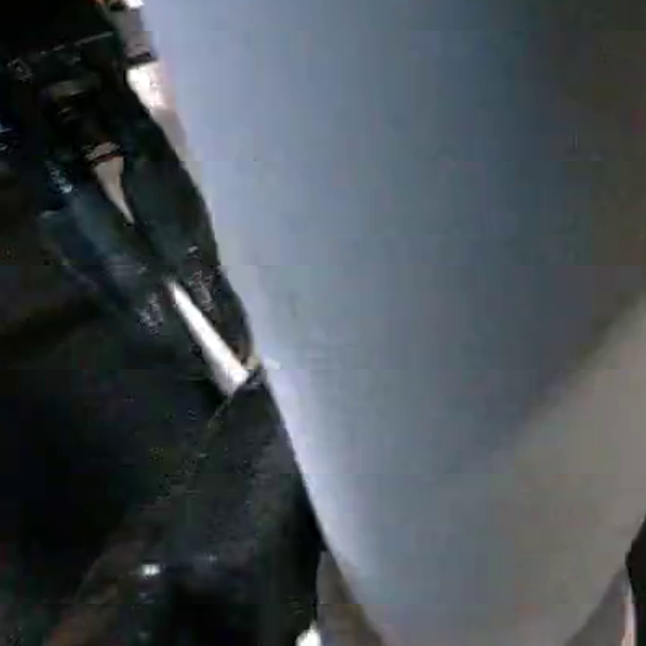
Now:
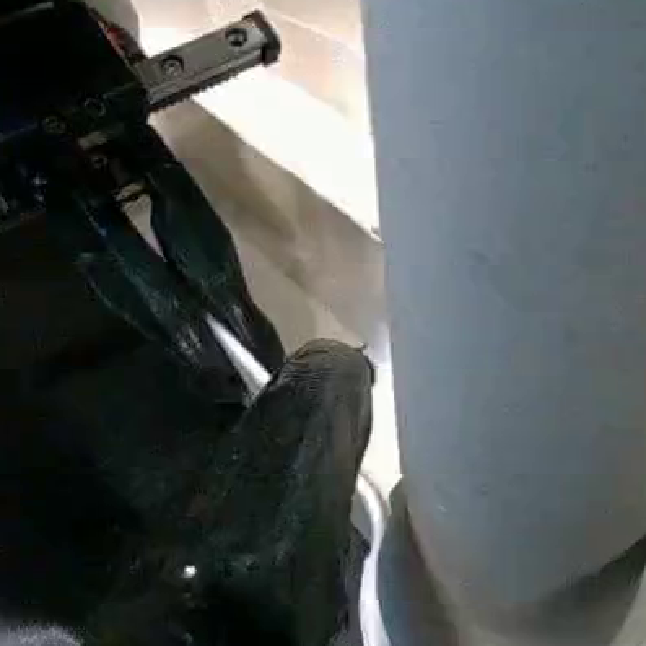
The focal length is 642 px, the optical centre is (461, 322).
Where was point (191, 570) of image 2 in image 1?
on the gripper
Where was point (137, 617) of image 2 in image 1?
on the gripper
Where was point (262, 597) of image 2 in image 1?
on the gripper
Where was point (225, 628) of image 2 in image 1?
on the gripper
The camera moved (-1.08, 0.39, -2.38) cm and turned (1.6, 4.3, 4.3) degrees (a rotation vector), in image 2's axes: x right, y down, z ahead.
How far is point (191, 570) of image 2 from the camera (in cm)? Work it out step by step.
Same point in image 1: it moves with the camera, so can't triangulate
Depth ≈ 5.5 cm
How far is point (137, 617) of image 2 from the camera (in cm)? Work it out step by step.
Same point in image 1: it moves with the camera, so can't triangulate
Depth ≈ 5.2 cm
